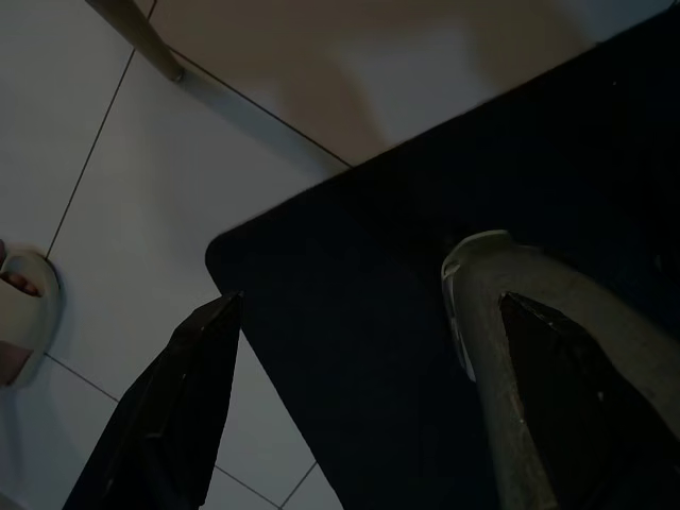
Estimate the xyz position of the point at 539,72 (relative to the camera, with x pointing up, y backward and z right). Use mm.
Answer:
(216, -495, 231)

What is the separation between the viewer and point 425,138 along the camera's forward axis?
522 mm

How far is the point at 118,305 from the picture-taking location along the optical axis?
589 mm

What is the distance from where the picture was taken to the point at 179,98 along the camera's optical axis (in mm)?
528

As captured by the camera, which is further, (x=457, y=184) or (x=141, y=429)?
(x=457, y=184)

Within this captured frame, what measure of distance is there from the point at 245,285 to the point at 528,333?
0.512 meters

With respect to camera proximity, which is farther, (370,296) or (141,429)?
(370,296)

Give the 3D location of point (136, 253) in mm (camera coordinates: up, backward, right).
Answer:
(3, -573, -282)

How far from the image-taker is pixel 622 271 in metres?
0.524

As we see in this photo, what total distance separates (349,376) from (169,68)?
45.1cm

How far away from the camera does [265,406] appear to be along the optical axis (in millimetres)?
605

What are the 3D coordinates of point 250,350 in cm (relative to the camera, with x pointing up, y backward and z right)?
(-13.2, -59.0, -13.0)

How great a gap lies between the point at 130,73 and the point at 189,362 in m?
0.568

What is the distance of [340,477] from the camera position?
623 millimetres

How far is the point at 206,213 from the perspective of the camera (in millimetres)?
556

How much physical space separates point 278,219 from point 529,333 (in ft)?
1.583

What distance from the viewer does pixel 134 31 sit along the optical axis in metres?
0.379

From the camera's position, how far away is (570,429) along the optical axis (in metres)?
0.078

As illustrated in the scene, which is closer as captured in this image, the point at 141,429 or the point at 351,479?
the point at 141,429

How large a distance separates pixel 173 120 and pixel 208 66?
8.1 centimetres

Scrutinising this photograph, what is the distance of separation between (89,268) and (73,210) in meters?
0.081
